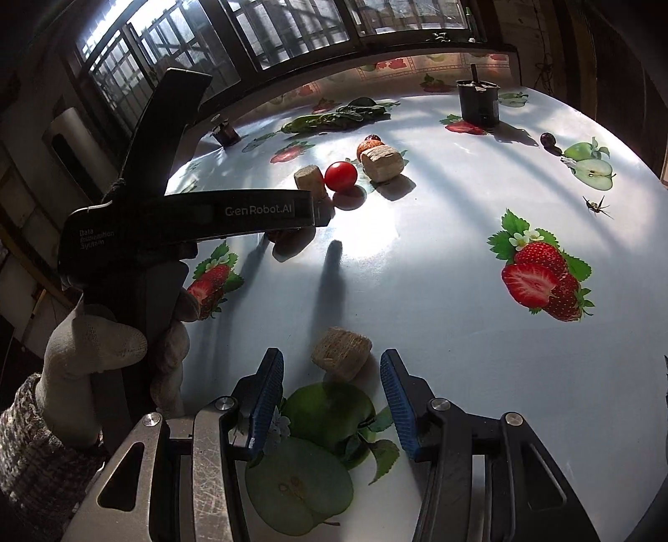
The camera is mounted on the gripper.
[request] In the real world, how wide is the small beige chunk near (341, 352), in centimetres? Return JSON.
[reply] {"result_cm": 2.4}
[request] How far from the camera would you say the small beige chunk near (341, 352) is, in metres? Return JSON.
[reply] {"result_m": 0.118}
